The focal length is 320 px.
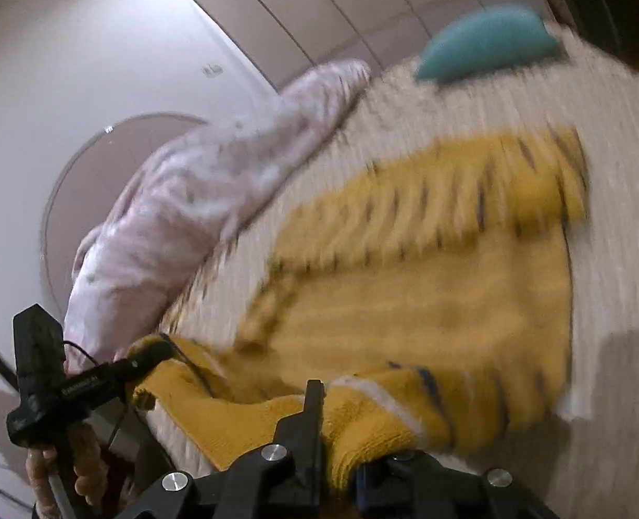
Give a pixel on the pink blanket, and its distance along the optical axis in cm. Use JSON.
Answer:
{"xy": [210, 196], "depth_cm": 75.3}

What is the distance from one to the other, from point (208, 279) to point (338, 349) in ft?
1.527

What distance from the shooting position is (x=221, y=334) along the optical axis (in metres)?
0.435

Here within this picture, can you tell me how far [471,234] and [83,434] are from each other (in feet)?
1.277

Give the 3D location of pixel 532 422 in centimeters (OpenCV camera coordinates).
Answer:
(11.8, 8.5, 13.0)

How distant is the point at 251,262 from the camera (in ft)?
1.840

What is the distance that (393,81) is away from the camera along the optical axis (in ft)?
3.684

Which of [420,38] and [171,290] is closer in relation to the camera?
[171,290]

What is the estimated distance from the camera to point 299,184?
73.9cm

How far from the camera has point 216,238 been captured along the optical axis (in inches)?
32.04

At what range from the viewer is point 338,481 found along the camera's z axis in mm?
69

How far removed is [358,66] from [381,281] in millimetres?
1391

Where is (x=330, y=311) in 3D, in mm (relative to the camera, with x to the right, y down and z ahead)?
(11, 51, 308)

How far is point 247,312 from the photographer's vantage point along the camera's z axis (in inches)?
16.01

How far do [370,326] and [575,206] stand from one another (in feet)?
0.691

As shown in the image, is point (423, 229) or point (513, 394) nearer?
point (513, 394)

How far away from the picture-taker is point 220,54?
197.2cm

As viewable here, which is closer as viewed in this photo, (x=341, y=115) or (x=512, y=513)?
(x=512, y=513)
